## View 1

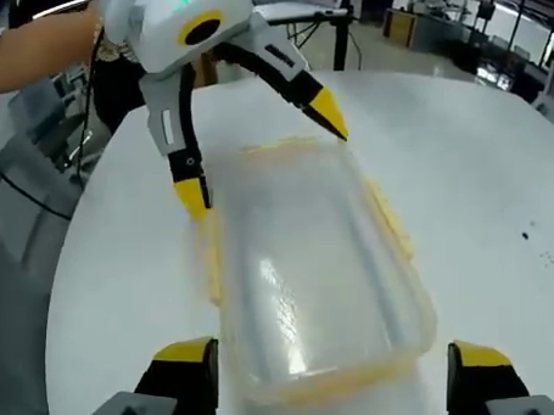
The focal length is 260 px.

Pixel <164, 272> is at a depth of 22.4 cm.
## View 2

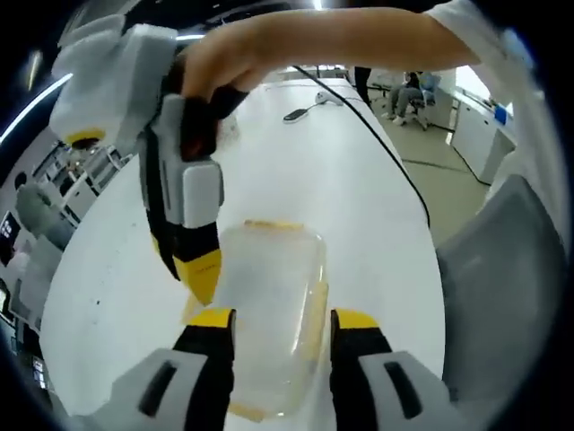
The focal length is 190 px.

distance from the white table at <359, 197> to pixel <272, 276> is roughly 18.6 cm
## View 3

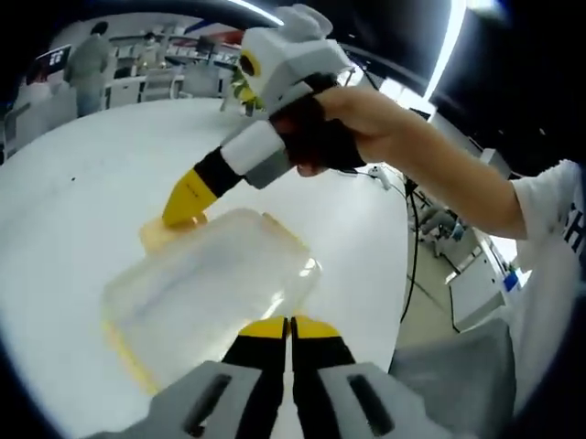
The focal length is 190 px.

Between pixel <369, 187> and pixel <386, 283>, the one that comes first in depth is pixel <386, 283>.
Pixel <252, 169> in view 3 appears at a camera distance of 10.7 cm.
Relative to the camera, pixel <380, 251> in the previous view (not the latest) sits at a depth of 22.4 cm.
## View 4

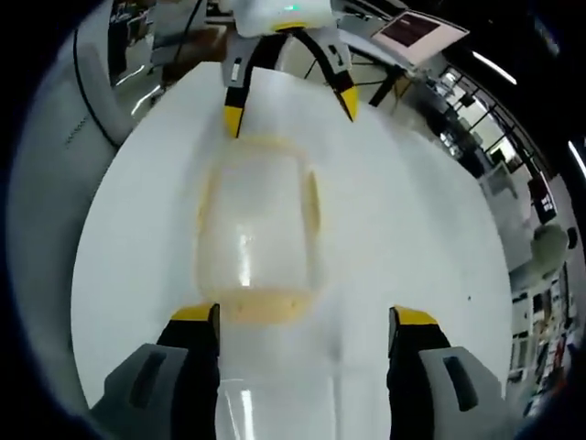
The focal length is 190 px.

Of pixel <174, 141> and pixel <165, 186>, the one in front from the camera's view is pixel <165, 186>.
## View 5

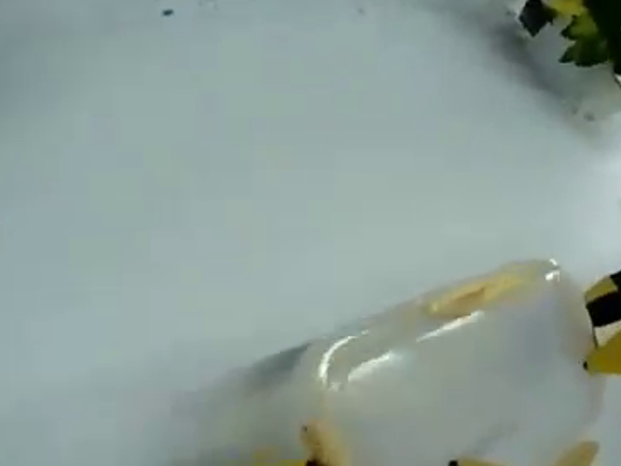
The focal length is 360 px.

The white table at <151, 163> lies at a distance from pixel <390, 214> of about 16.0 cm.
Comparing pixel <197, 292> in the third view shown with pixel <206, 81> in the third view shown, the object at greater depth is pixel <206, 81> in the third view shown.
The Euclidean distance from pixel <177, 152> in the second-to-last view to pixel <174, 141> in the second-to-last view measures 2.2 cm.
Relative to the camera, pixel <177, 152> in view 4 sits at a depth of 17.7 cm.
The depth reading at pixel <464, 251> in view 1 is 20.2 cm.
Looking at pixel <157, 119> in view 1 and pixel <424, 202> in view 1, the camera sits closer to pixel <157, 119> in view 1.
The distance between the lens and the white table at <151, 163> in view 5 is 20.4 cm.
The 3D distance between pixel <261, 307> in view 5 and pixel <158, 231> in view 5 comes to 7.3 cm.
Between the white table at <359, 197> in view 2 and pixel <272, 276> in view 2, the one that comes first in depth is pixel <272, 276> in view 2.
